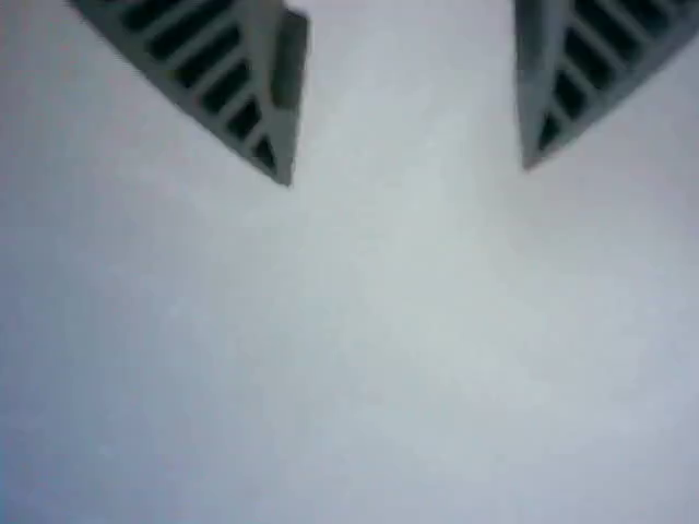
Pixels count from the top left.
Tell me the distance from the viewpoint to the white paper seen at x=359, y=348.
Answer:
16.5 centimeters.
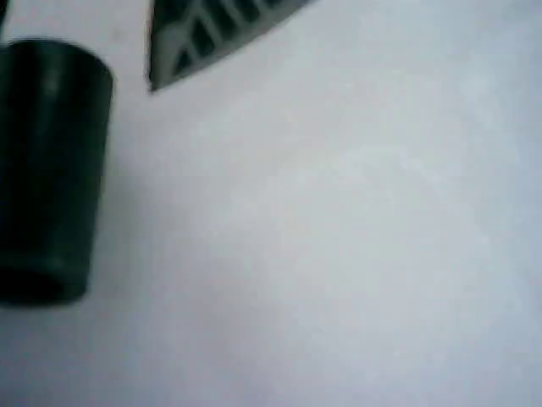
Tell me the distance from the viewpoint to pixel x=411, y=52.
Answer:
14.5 centimeters.
